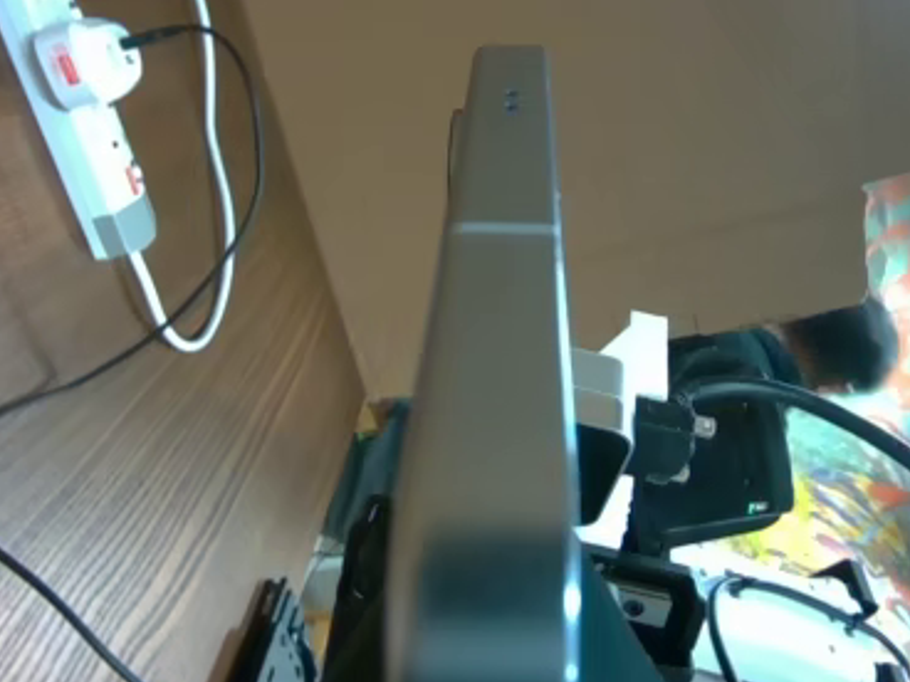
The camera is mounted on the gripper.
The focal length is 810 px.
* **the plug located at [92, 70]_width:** 2 inches
